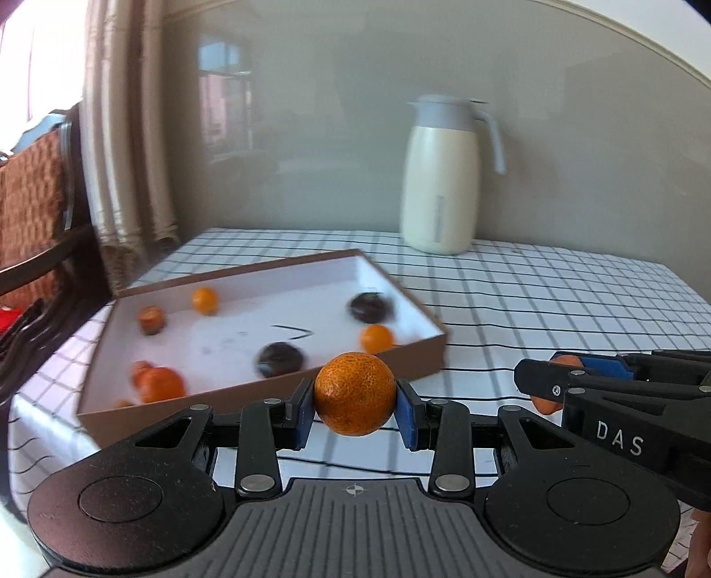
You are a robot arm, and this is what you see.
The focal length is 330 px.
The camera's distance to the point at column 141, row 373 comes out to 24.5 cm.
The depth of the point at column 441, row 341 is 28.2 cm.
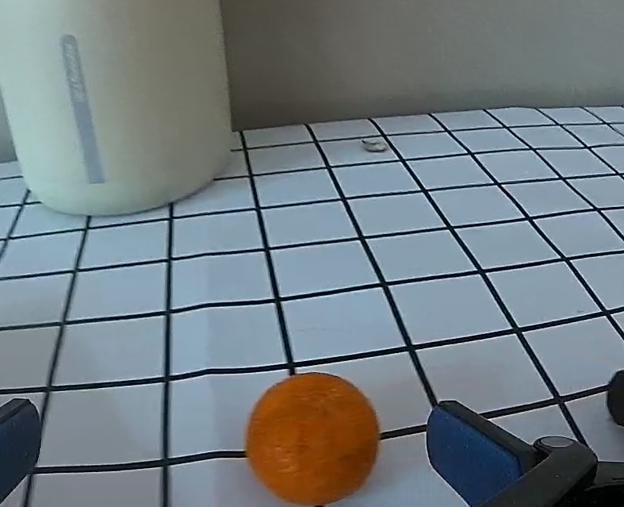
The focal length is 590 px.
The camera's distance to the point at column 587, row 166 comes out to 35.4 cm.
The depth of the point at column 322, row 104 is 42.3 cm.
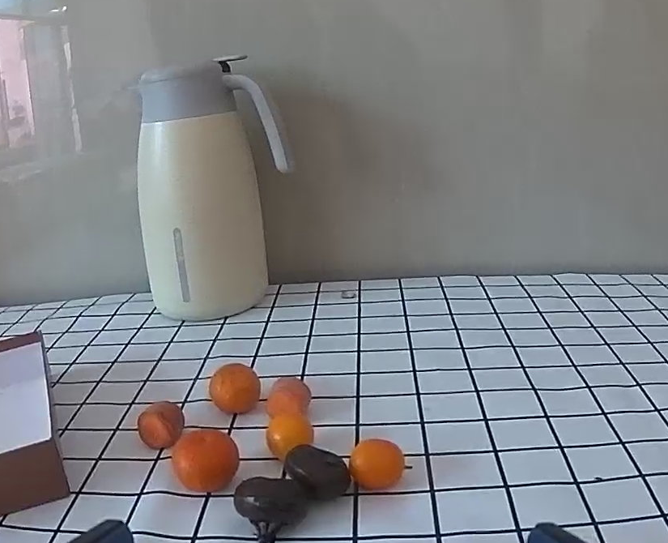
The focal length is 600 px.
The camera's distance to the point at column 408, row 530 comes out to 31.3 cm.
The depth of the point at column 601, row 298 is 62.5 cm.
